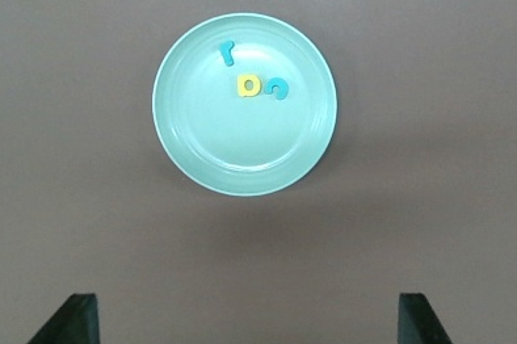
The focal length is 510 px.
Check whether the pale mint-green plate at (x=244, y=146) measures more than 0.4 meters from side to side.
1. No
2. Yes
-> 1.
